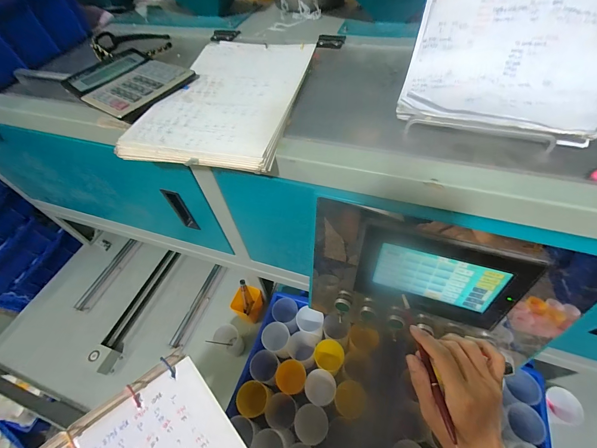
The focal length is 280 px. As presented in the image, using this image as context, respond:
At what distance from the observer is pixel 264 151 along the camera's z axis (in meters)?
0.334

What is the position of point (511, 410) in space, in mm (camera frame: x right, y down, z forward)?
(394, 345, 518)

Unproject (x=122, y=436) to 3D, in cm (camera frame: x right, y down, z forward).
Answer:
(-17.0, 20.5, 27.0)

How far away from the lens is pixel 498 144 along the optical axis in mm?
344

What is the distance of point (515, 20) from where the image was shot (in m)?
0.325

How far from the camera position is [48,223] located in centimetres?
92.7

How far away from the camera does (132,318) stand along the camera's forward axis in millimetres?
817

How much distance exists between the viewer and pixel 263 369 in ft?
2.141

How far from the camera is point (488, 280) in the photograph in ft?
1.157

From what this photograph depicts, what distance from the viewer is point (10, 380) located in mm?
834

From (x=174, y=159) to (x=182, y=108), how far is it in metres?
0.105

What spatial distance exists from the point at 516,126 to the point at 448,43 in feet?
0.441

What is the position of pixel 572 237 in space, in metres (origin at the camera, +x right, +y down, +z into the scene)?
(0.308, 0.015, 0.315)

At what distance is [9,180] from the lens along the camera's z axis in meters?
0.732

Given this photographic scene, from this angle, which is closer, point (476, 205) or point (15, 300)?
point (476, 205)

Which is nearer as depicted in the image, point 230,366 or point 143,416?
point 143,416

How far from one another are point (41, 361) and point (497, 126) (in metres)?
1.213

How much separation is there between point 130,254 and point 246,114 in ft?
2.650

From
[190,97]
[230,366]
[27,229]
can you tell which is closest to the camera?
[190,97]

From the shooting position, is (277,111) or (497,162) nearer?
(497,162)

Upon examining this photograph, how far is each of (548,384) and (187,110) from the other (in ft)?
2.949

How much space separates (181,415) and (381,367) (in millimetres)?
421

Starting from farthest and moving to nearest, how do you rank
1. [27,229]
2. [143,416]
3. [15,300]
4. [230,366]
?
[15,300]
[27,229]
[230,366]
[143,416]
